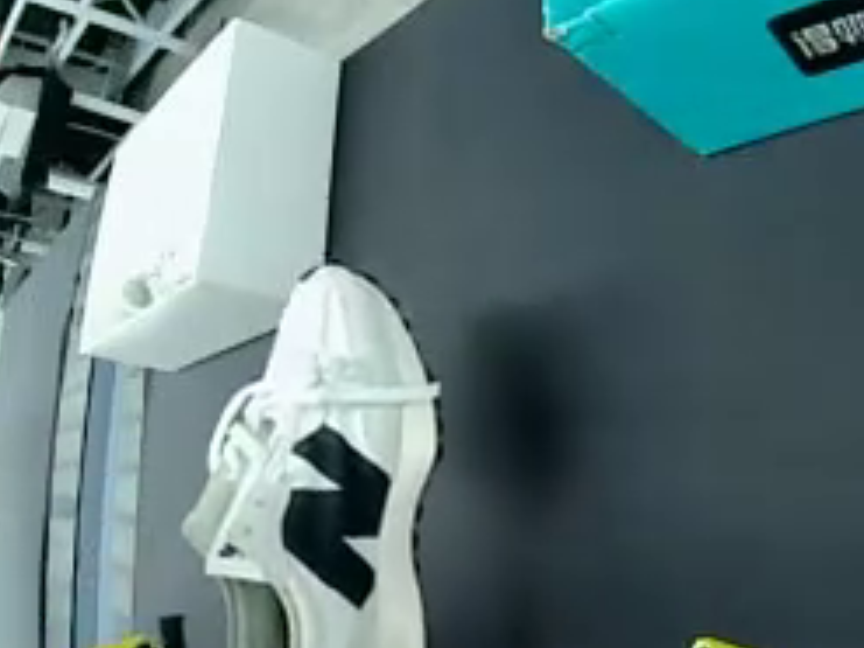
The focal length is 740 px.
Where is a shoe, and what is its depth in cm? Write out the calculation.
Position in the image: (323, 450)
Endpoints: (202, 499), (418, 509)
Apparent size = sqrt((418 - 202)**2 + (509 - 499)**2) = 216 px
Actual size ~ 12.6 cm
Distance from the camera = focal length * actual size / apparent size = 740 * 12.6 / 216 = 43.2 cm
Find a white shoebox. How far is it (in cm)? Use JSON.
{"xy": [215, 208], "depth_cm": 64.4}
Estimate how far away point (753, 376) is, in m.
0.39
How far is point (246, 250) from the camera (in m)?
0.67
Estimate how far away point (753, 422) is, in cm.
38.1
